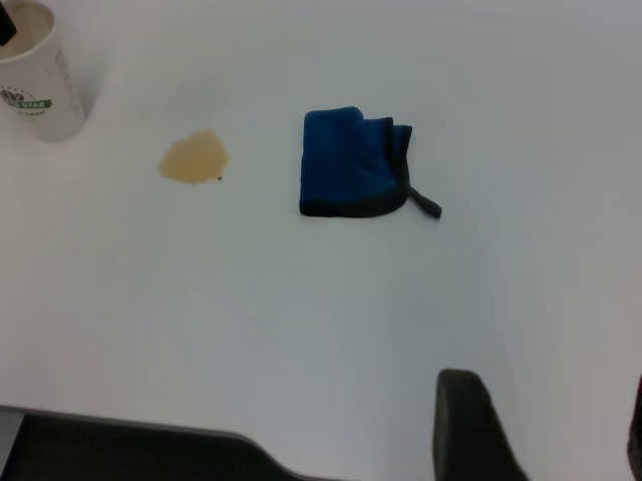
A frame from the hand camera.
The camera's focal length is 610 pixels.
1. In standard image coordinates, where y grows downward, which of the cup or the blue rag has the larger y value?
the blue rag
2. Once the picture is given a quarter turn to the left, is the cup positioned lower or higher than the blue rag?
lower
3. When handing tools across in bottom-to-top image order, which of the cup or the blue rag passes over first?
the blue rag
4. If the photo is flipped horizontally, on which side of the blue rag would the tea stain appear: left or right?
right
5. If the cup had been mistakenly moved to exactly where the tea stain is, which way would it need to go back in the image, left or right?
left
